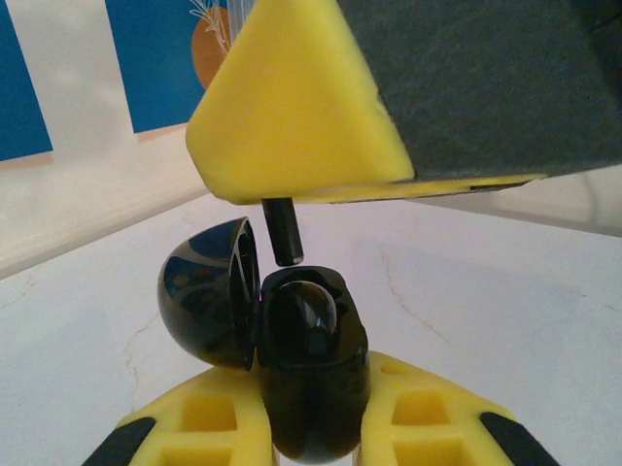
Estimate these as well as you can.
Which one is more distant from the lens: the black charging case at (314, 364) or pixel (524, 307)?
pixel (524, 307)
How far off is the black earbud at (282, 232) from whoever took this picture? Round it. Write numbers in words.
seven centimetres
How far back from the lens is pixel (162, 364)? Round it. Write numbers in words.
thirty-two centimetres
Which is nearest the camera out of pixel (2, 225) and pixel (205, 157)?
pixel (205, 157)
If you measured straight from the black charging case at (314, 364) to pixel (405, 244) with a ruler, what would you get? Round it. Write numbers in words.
forty-seven centimetres
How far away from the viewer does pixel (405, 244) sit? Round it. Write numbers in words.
fifty-one centimetres
